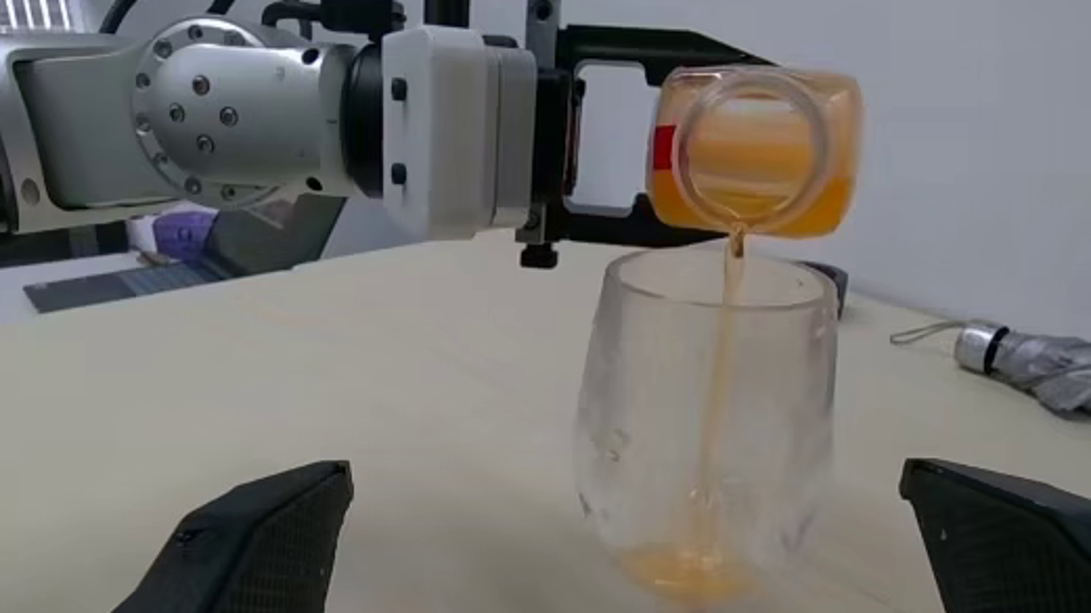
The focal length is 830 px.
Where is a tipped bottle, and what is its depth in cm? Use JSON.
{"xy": [756, 153], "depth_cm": 20.0}
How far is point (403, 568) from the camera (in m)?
0.380
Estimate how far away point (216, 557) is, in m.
0.071
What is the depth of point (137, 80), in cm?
24.2
